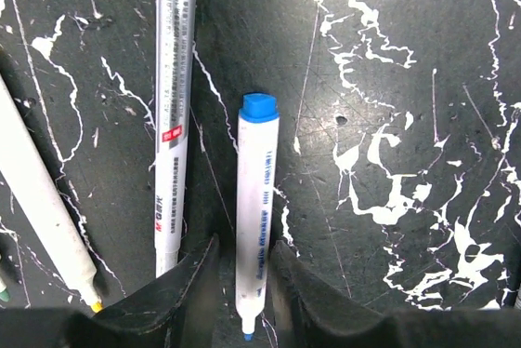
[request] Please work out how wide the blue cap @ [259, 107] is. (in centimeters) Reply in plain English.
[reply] A grasp on the blue cap @ [259, 107] requires a jaw opening of about 1.1 centimeters.
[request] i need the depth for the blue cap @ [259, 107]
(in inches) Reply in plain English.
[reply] The blue cap @ [259, 107] lies at roughly 4.4 inches from the camera.
